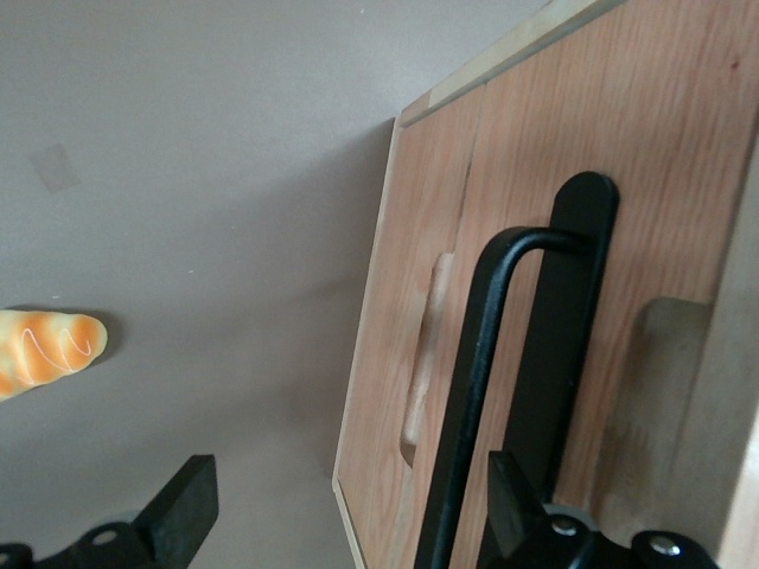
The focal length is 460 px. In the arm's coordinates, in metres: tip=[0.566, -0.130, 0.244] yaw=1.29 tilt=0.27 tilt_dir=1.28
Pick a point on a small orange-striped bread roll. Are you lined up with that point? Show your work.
Small orange-striped bread roll: at (42, 349)
Spot straight below the gripper: (291, 308)
Error right in the image ≈ -0.173 m
Error up in the image ≈ -0.011 m
Image right, in the arm's axes = (cos(yaw), sin(yaw)) = (cos(1.29), sin(1.29)) = (0.277, 0.961)
Image up, in the arm's axes = (-sin(yaw), cos(yaw)) = (-0.961, 0.277)
Move = error right · image right + error up · image up = -0.173 · (0.277, 0.961) + (-0.011) · (-0.961, 0.277) = (-0.037, -0.169) m
New position = tip + move = (0.566, -0.130) + (-0.037, -0.169) = (0.529, -0.299) m
Length of the move = √((-0.037)² + (-0.169)²) = 0.173 m
Lined up (within 0.02 m)? 0.173 ≥ 0.02, so no
